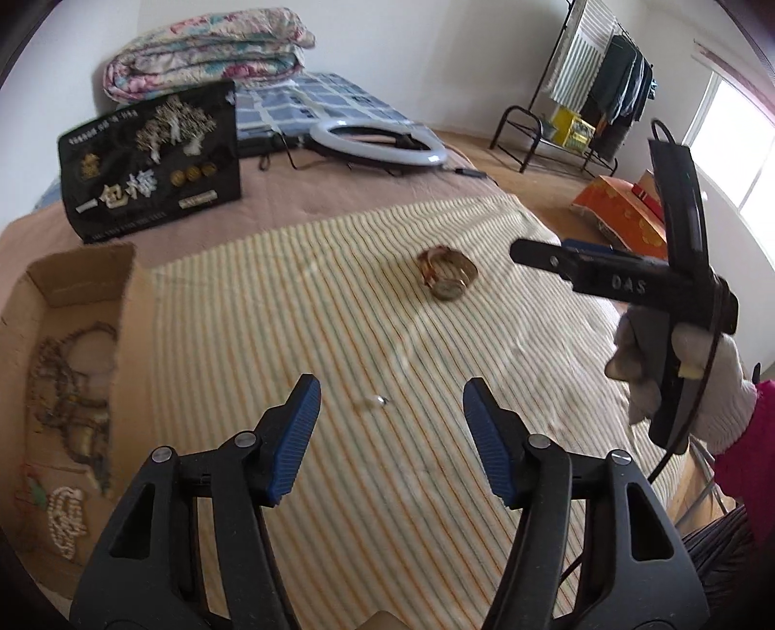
Prompt: Check whether the width of the wristwatch near (450, 265) is under 4.1 cm.
Response: No.

Prompt: In this picture, how far from the camera is the wristwatch near (450, 265)?
Response: 32.0 cm.

Prompt: Camera-to-black snack bag near (160, 160) range?
Response: 22.9 cm.

